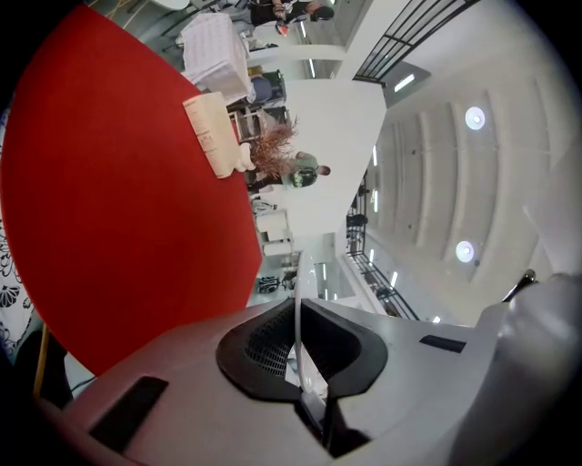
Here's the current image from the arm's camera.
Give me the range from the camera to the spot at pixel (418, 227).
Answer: Close to 422 cm.
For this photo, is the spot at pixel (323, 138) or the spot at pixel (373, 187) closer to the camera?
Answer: The spot at pixel (323, 138) is closer to the camera.
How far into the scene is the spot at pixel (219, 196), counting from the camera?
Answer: The spot at pixel (219, 196) sits about 37 cm away.
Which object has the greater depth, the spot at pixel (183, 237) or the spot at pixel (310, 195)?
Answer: The spot at pixel (310, 195).
